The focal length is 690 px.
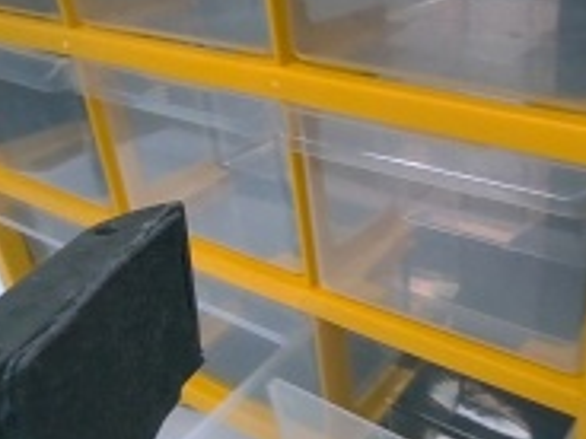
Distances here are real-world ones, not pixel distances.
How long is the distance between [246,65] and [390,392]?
16.8cm

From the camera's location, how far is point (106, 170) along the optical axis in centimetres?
35.3

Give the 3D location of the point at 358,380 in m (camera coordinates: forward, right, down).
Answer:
(0.321, 0.031, 0.074)

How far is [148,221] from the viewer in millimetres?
91

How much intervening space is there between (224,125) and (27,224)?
0.652 ft

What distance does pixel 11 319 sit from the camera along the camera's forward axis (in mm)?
74

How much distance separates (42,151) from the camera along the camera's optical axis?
0.394 metres

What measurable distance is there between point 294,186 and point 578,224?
0.112 metres

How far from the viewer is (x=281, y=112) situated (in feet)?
0.824

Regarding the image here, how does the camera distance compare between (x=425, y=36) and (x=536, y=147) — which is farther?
(x=425, y=36)

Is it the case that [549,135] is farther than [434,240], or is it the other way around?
[434,240]

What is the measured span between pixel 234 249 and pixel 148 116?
0.226ft

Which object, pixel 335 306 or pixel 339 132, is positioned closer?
pixel 339 132

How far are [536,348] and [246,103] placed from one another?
13.6cm

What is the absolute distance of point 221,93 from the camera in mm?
268

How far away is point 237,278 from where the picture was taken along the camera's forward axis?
0.317m

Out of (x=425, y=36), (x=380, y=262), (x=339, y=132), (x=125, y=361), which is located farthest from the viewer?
(x=380, y=262)

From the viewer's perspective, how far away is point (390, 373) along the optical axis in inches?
12.71

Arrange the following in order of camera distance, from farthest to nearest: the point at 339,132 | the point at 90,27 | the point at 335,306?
the point at 90,27 > the point at 335,306 > the point at 339,132

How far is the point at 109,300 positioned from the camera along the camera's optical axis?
0.265 ft

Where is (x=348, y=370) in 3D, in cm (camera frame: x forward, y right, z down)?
(31.6, 2.6, 6.8)

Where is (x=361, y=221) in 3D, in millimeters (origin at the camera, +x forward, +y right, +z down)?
(258, 26, 1)

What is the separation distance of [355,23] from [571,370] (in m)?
0.135
